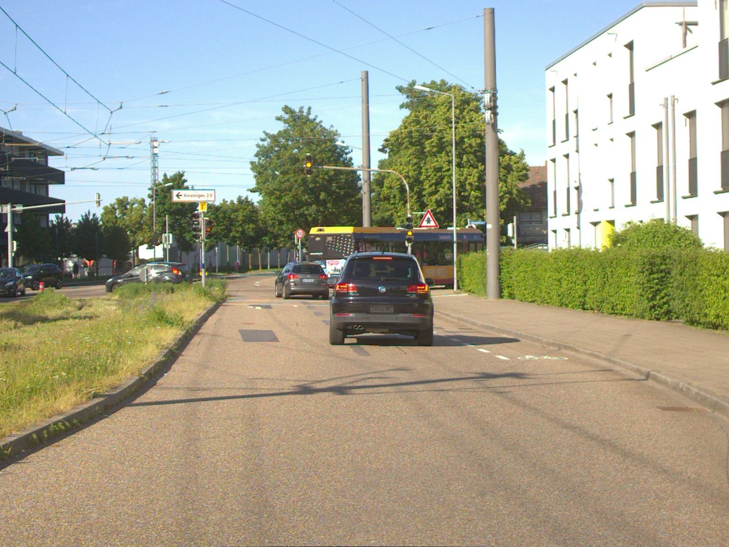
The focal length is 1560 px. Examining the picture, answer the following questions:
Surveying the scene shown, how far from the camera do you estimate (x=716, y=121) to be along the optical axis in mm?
41980

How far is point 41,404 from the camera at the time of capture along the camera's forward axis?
1390cm

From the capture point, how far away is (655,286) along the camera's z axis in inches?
1331

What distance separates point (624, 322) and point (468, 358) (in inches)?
387

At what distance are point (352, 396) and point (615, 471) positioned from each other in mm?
6045

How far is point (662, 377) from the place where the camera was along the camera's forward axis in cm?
2027

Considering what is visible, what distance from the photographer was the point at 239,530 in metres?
8.64

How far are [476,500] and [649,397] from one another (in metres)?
8.18

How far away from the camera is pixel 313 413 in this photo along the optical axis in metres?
15.1

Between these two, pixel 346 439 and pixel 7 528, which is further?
pixel 346 439

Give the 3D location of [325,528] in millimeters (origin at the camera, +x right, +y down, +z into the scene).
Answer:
(-221, 1432, 8850)

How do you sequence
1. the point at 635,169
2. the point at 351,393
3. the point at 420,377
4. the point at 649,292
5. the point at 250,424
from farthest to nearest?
the point at 635,169
the point at 649,292
the point at 420,377
the point at 351,393
the point at 250,424

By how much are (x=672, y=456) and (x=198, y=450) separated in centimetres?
374

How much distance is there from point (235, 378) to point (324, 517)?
399 inches

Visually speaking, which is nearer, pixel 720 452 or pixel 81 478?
pixel 81 478

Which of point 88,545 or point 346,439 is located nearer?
point 88,545

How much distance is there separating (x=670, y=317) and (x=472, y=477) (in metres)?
23.6

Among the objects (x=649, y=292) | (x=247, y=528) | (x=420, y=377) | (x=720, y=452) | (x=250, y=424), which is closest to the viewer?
(x=247, y=528)

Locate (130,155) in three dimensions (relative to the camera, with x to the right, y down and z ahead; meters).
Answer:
(-9.28, -4.64, 61.81)

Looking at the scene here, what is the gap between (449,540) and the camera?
27.8 feet

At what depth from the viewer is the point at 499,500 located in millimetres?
9958

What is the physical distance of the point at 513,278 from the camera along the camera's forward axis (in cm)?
5392

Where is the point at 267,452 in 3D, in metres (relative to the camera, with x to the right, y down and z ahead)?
(-0.75, 1.38, 12.16)
